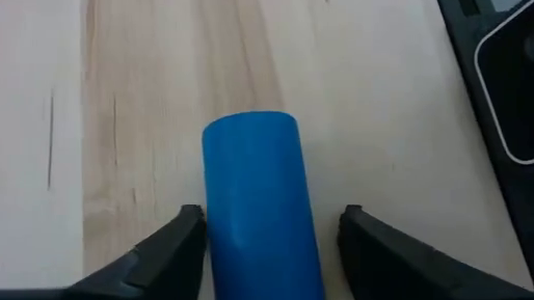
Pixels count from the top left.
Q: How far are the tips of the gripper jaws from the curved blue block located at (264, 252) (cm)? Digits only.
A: 3.2
